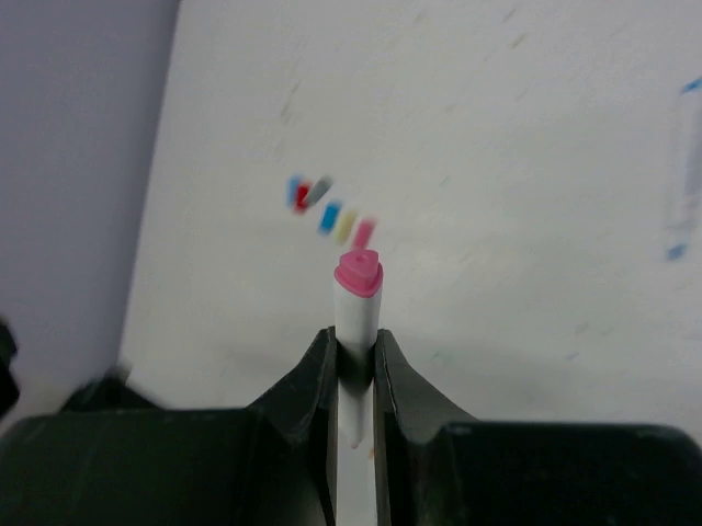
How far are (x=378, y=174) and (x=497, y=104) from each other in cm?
12.1

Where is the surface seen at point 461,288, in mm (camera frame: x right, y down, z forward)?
(82, 15, 350)

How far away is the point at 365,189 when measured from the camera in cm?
41.9

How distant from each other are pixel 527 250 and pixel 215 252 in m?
0.385

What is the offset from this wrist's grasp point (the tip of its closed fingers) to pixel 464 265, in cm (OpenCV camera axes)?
(8.6, -2.1, 20.1)

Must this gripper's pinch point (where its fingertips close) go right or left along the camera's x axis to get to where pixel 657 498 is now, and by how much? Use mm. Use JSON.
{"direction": "right", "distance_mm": 23}

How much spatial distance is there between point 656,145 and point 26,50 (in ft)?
2.435

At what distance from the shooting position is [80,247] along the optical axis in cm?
65.2

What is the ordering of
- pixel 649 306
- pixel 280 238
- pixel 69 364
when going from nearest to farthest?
pixel 649 306 → pixel 280 238 → pixel 69 364

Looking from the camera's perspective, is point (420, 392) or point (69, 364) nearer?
point (420, 392)

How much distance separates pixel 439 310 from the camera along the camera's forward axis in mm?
358

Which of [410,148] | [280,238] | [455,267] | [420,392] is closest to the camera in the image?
[420,392]

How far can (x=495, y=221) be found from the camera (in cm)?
33.9

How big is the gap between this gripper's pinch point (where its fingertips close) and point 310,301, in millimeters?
298

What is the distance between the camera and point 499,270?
13.09 inches

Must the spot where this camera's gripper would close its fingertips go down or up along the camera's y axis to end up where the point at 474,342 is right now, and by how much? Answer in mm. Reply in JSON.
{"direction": "down", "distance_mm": 39}

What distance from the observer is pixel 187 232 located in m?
0.596

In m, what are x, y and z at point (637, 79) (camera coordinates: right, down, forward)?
(0.190, -0.130, 0.291)

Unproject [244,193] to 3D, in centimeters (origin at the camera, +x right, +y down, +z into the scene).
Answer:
(-14.3, -9.4, 53.1)

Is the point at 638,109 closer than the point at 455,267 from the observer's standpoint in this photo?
Yes

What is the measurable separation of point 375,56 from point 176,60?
0.411 meters

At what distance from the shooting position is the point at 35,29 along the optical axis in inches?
22.90

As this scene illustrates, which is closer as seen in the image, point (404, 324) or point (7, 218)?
point (404, 324)

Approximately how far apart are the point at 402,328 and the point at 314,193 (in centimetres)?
17.5

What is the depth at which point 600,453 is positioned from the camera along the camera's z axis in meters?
0.032

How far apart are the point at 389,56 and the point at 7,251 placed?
0.566m

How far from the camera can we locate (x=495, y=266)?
0.335 m
